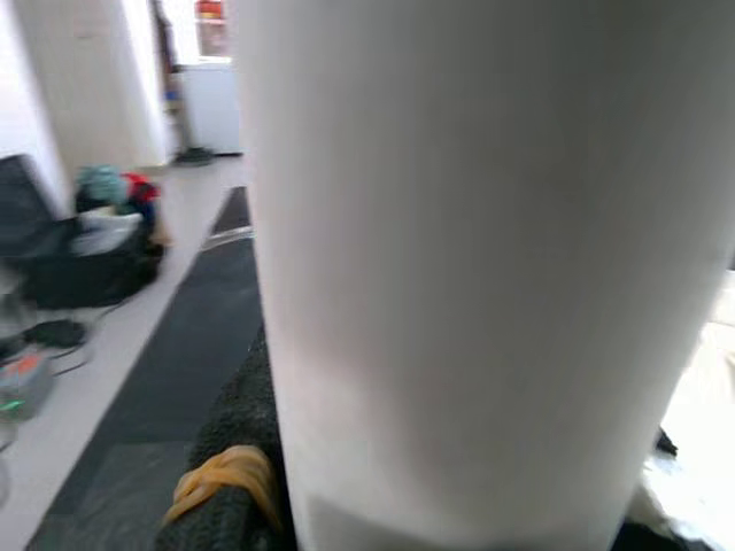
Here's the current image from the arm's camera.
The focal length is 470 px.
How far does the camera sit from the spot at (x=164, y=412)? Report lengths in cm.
35.4 cm
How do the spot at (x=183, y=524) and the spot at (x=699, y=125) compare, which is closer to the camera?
the spot at (x=699, y=125)
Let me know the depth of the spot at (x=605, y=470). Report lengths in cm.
5.6 cm
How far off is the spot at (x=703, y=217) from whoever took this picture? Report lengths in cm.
4.2 cm
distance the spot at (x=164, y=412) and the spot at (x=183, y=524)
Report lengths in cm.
32.8 cm
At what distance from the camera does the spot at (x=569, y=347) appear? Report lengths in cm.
4.6 cm
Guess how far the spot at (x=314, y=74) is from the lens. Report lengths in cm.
4.0 cm
